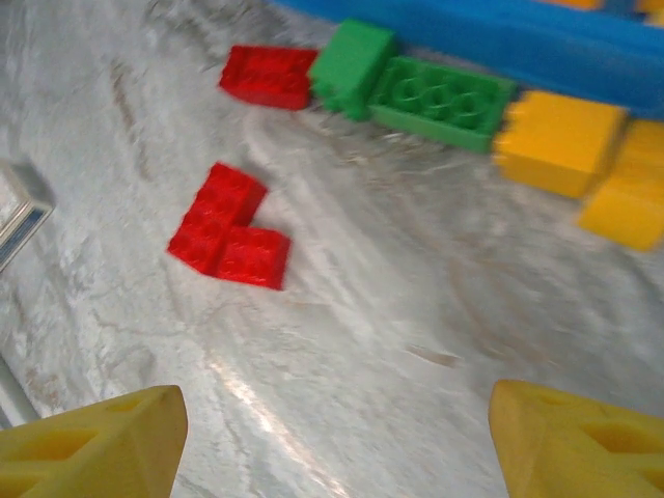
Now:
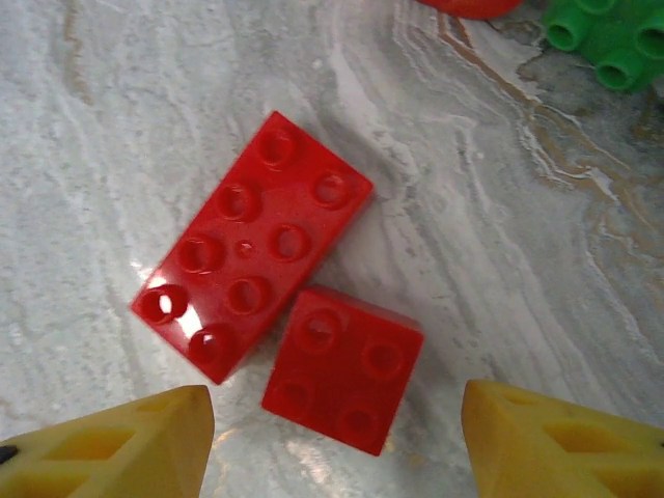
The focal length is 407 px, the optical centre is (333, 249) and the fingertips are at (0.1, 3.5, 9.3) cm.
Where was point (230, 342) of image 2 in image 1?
[204, 252]
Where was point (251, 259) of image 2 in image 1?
[210, 216]
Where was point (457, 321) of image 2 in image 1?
[308, 234]
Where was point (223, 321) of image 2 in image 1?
[201, 244]
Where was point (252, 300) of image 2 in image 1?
[212, 232]
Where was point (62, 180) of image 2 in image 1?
[139, 216]
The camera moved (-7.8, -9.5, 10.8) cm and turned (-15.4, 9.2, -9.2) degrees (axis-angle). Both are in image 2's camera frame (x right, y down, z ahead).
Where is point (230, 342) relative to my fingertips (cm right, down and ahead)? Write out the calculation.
In image 1: (204, 252)
Lens distortion: small
Corrected for the turn = (204, 252) rotated by (15.4, -9.2, 9.2) degrees = (131, 107)
Disparity in y = 107 − 342 = -235 px
Pixels from centre = 107 − 249 = -142 px
Depth = (focal length × move down − pixels from centre × move ahead) / disparity = (407 × (-9.5) − (-142) × 10.8) / (-235) = (-3866.5 − (-1533.6)) / (-235) = -2332.9 / (-235) = 9.9 cm
Right of the camera = (x − centre x) × depth / focal length = (230 − 333) × 9.9 / 407 = -2.5 cm
Down from the camera = (y − centre y) × depth / focal length = (342 − 249) × 9.9 / 407 = 2.3 cm
From the fingertips = (right, down, depth) − fingertips = (-2.5, 2.3, 9.9) − (0.1, 3.5, 9.3) = (-2.6, -1.2, 0.6) cm
Between the fingers? maybe
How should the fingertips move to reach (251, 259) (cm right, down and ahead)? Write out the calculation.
In image 1: (210, 216)
Lens distortion: small
Corrected for the turn = (210, 216) rotated by (15.4, -9.2, 9.2) degrees = (140, 66)
Disparity in y = 66 − 259 = -193 px
Pixels from centre = 66 − 249 = -183 px
Depth = (focal length × move down − pixels from centre × move ahead) / disparity = (407 × (-9.5) − (-183) × 10.8) / (-193) = (-3866.5 − (-1976.4)) / (-193) = -1890.1 / (-193) = 9.8 cm
Right of the camera = (x − centre x) × depth / focal length = (251 − 333) × 9.8 / 407 = -2.0 cm
Down from the camera = (y − centre y) × depth / focal length = (259 − 249) × 9.8 / 407 = 0.2 cm
From the fingertips = (right, down, depth) − fingertips = (-2.0, 0.2, 9.8) − (0.1, 3.5, 9.3) = (-2.1, -3.3, 0.5) cm
Between the fingers? no
